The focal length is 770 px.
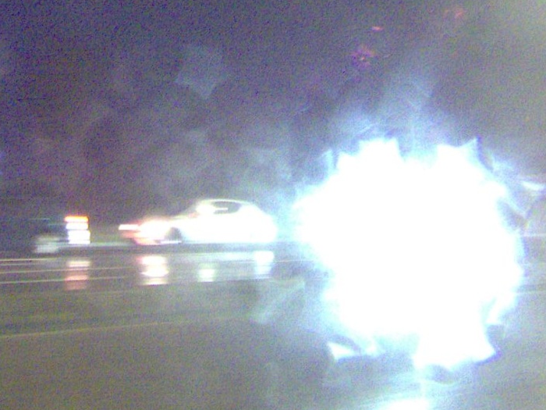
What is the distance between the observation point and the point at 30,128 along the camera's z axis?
3158cm

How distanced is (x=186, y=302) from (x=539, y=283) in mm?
6744

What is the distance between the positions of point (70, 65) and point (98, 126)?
3.70 metres

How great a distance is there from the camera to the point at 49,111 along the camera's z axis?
31.1 metres

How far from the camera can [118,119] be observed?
108ft

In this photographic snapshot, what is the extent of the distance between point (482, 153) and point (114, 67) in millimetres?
27060

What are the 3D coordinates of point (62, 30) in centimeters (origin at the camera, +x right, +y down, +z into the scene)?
(-901, -720, 3184)

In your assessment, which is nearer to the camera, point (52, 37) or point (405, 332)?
point (405, 332)

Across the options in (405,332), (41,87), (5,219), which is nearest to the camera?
(405,332)

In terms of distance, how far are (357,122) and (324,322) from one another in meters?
39.1

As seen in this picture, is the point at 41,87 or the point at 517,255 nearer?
the point at 517,255

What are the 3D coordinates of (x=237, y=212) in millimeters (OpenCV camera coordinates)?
(-1074, 206, 22085)

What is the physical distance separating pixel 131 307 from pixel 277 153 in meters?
39.4

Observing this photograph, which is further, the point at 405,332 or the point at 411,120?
the point at 411,120

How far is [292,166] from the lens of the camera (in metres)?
50.3

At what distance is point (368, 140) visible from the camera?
4660 centimetres

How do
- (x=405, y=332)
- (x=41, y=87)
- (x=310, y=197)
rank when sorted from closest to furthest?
1. (x=405, y=332)
2. (x=41, y=87)
3. (x=310, y=197)

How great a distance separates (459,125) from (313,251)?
54.1 m

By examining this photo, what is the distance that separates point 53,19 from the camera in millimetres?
31867

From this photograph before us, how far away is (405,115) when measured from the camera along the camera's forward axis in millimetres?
45566

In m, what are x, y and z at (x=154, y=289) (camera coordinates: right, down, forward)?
(-1.49, 1.03, 9.59)

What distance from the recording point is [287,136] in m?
47.7

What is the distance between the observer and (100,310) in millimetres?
8157
